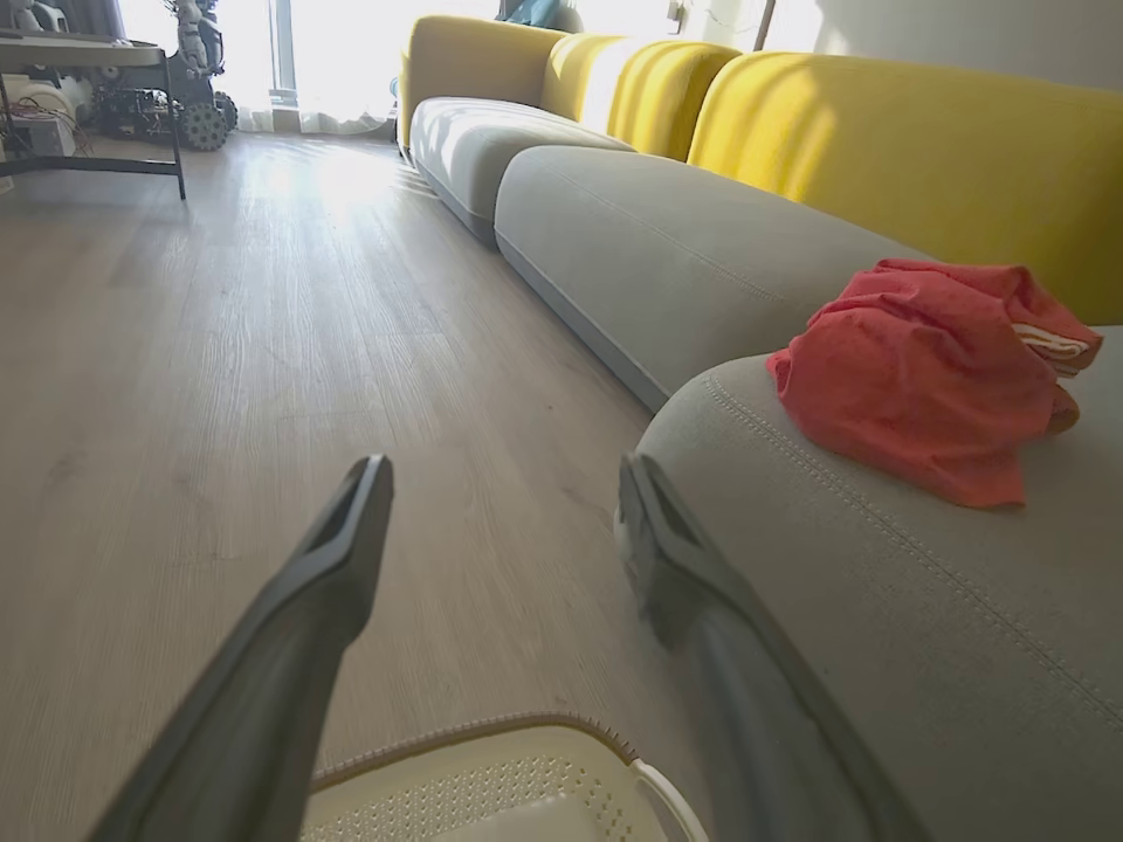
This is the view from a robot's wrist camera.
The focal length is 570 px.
I'd like to know the width of the clothing. Reply in plain English.
=> Around 8.6 in, I'd say.
Tell me the distance from the viewpoint to the basket. Reply in plain English.
=> 16.8 in, roughly.
